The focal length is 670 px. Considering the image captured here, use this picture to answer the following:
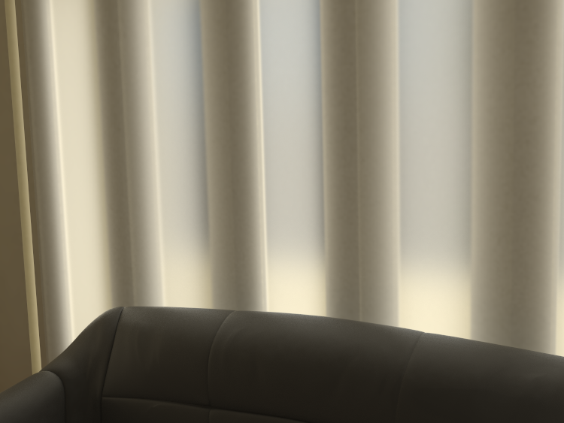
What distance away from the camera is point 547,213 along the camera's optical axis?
216 cm

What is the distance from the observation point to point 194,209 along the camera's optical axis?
2.81 meters

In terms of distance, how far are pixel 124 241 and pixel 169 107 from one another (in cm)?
66

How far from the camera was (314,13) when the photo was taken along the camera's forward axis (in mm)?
2457

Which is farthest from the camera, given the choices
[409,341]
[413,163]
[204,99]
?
[204,99]

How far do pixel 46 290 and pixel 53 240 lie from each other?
27cm

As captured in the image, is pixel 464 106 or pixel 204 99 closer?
pixel 464 106

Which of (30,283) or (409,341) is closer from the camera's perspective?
(409,341)

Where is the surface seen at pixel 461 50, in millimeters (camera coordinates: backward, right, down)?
(-2228, 600, -538)

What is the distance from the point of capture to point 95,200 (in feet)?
10.1

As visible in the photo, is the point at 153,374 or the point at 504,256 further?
the point at 153,374

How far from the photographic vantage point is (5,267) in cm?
343

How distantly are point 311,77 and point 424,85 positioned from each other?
1.42ft

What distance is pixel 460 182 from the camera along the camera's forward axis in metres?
2.28

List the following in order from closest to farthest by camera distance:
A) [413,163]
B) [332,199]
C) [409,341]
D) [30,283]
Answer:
1. [409,341]
2. [413,163]
3. [332,199]
4. [30,283]

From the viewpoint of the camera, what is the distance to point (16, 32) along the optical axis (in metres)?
3.28

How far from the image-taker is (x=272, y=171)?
8.58 feet

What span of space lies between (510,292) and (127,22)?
1.90 meters

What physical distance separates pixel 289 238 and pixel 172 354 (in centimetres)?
62

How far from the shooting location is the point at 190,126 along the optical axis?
9.10 ft

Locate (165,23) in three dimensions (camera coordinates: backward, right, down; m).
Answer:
(-2.77, -0.48, -0.78)

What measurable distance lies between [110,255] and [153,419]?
89 cm

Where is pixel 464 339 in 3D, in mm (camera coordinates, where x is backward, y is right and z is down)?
(-2126, 582, 411)
